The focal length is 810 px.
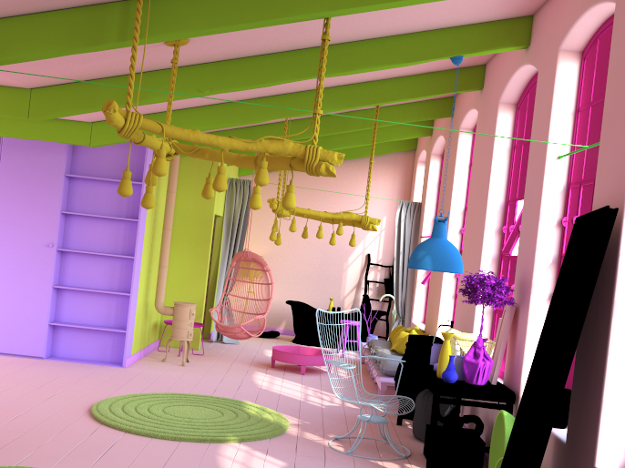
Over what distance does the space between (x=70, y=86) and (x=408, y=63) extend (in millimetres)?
3077

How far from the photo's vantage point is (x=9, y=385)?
8.46 metres

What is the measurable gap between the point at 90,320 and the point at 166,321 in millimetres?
1695

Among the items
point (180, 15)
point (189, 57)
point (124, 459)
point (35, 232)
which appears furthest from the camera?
point (35, 232)

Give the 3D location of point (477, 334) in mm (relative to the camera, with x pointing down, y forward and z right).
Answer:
(1066, 8490, 1751)

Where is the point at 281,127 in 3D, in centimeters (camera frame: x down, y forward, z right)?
(-150, 1146, -43)

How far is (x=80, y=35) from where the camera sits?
5.38 metres

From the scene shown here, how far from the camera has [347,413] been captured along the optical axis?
8.84 metres

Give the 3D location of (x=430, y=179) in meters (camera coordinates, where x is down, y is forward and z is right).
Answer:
(-0.90, 13.43, 1.96)

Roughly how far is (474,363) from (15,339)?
6.21 m

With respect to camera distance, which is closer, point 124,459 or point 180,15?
point 180,15

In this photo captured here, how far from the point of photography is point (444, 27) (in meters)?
7.40

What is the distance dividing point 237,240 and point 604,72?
28.2ft

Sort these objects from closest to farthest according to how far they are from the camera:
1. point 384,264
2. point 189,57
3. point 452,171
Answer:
point 189,57 < point 452,171 < point 384,264

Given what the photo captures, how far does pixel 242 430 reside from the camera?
24.1 ft

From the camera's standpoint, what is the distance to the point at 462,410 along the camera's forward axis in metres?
8.54

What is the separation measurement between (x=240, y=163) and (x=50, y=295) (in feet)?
16.4

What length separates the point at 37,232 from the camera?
10.2 meters

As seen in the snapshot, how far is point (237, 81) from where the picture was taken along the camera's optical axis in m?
7.40

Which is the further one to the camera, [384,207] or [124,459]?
[384,207]

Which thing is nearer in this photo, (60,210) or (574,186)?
(574,186)

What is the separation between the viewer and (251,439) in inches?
283

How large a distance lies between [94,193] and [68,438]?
14.6 ft
